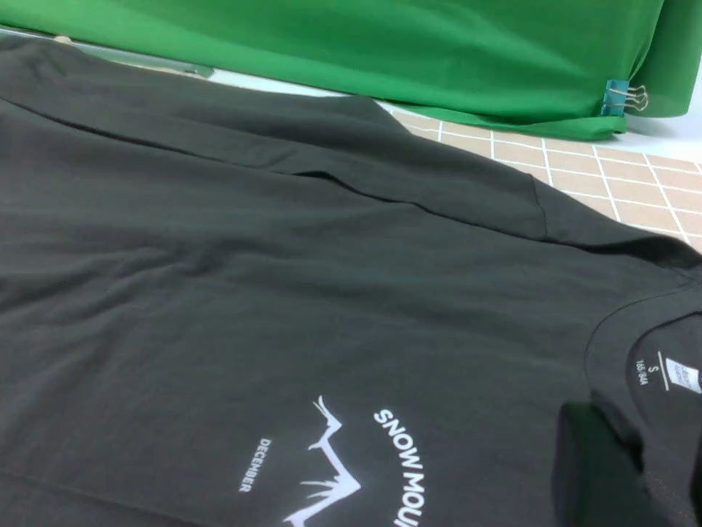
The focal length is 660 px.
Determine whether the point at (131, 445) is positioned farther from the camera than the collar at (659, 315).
no
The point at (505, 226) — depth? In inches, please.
The depth is 18.0 inches.
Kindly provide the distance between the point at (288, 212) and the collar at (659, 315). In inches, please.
It comes to 9.6 inches.
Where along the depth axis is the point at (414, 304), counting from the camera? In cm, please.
Roughly 38.0 centimetres.
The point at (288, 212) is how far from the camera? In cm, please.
Depth: 44.5 centimetres.
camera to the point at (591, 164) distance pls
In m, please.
Looks like 0.555 metres.
